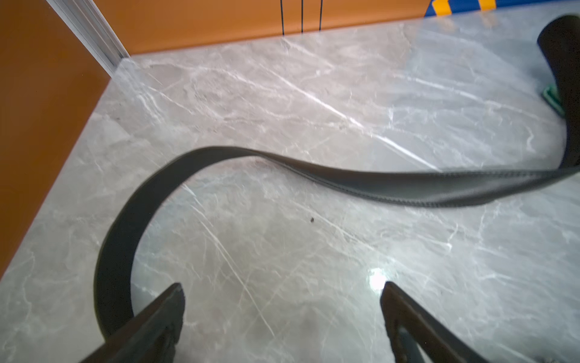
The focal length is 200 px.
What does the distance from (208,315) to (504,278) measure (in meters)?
0.25

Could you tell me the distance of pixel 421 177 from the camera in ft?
0.70

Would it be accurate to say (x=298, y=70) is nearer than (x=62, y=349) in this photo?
No

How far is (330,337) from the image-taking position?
0.522ft

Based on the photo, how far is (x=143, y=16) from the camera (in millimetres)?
365

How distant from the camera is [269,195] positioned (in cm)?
22.1

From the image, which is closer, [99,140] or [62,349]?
[62,349]

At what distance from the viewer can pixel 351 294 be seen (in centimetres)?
17.1

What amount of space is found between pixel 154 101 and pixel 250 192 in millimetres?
222

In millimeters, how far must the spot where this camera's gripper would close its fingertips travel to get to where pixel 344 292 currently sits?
101

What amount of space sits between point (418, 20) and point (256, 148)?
14.60 inches

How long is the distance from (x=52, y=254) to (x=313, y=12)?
49.8 centimetres

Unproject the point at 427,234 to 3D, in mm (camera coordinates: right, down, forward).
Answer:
(134, 49, 189)

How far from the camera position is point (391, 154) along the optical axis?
9.20 inches

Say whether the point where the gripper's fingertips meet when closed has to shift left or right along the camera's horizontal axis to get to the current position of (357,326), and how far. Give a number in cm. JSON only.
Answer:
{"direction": "right", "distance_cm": 5.8}

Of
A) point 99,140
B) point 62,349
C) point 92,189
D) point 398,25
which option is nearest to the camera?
point 62,349

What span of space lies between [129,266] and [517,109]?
46.8 cm

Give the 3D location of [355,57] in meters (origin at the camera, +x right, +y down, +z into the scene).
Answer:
(0.115, -0.180, 0.324)

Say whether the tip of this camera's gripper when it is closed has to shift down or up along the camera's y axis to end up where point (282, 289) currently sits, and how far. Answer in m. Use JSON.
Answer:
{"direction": "down", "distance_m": 0.041}

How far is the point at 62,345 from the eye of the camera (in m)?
0.17

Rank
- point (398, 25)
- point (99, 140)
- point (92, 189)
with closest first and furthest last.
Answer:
point (92, 189) → point (99, 140) → point (398, 25)

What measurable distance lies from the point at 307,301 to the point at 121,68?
46.2cm

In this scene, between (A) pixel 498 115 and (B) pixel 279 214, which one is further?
(A) pixel 498 115

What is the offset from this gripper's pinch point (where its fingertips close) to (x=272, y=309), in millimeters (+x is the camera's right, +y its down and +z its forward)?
(-10, 53, 76)

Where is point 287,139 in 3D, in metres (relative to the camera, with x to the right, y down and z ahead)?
(0.004, -0.045, 0.256)

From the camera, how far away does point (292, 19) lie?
38.6 centimetres

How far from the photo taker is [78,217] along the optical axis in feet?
0.75
